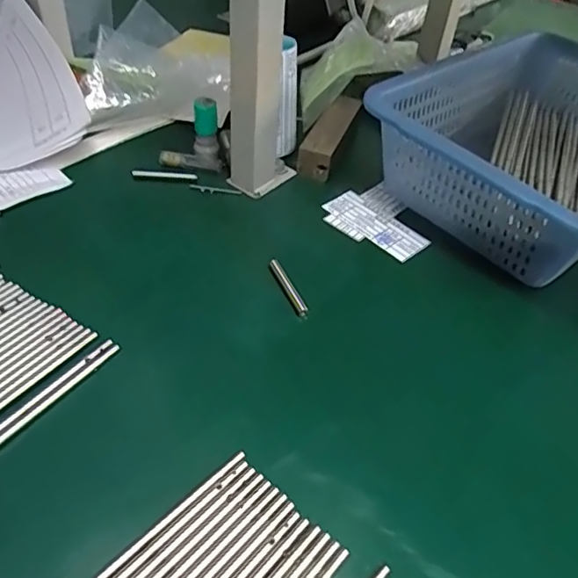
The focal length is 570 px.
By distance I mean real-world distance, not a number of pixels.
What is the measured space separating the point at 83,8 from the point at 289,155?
357 millimetres

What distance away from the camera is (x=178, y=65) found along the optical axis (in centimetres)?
61.6

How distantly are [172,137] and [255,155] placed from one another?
12.3 cm

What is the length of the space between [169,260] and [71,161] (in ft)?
0.571

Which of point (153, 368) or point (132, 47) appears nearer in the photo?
point (153, 368)

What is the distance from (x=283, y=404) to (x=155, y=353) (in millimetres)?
95

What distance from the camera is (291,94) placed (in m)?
0.541

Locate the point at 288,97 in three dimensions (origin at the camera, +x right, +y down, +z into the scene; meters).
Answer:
(0.000, -0.179, 0.536)

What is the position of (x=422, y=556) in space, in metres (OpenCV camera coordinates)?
(0.070, 0.141, 0.302)

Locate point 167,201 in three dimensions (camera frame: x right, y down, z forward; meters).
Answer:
(-0.109, -0.079, 0.514)

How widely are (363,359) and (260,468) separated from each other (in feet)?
0.402

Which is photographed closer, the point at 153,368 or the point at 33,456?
the point at 33,456

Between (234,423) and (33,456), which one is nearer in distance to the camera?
(33,456)

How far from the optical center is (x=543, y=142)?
1.791 ft

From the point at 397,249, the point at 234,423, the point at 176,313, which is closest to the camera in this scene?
the point at 234,423

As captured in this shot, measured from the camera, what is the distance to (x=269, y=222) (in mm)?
505

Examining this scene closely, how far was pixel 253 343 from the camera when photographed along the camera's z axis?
0.412 m

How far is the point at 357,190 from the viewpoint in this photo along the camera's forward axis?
0.547m

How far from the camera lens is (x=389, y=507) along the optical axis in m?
0.326

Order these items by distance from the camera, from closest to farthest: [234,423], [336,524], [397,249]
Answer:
[336,524] < [234,423] < [397,249]

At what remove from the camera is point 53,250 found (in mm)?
459

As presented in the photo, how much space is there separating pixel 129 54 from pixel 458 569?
0.539 m

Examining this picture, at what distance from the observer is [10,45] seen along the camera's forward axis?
23.96 inches
